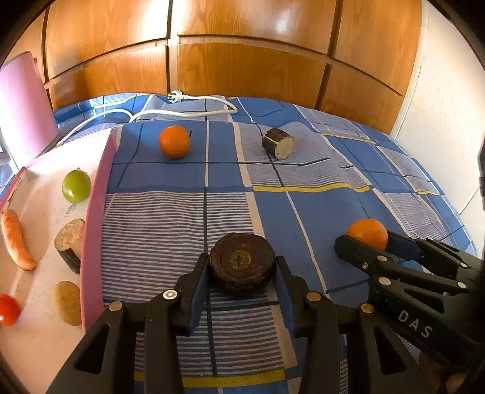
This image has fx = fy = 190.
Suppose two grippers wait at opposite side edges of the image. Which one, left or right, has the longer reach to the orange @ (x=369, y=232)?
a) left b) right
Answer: a
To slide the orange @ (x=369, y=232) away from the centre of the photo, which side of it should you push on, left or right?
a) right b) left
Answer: b
